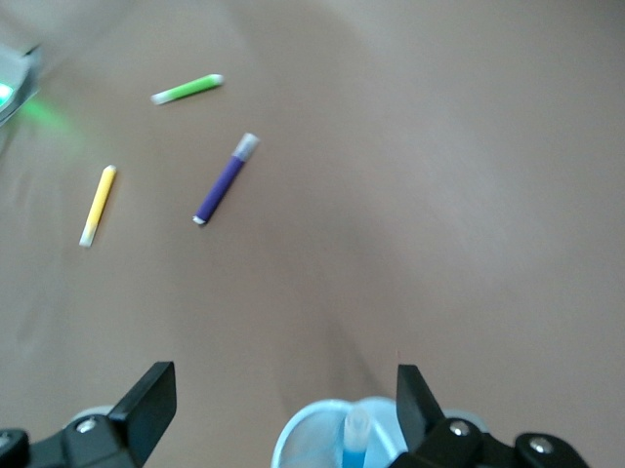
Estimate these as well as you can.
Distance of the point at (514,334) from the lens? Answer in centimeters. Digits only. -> 29.5
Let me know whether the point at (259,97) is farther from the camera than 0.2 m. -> Yes.
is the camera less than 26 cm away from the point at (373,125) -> No.
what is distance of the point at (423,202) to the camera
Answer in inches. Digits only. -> 14.3
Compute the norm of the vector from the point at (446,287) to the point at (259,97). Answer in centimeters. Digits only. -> 35.5
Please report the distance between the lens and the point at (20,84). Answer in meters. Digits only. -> 0.903
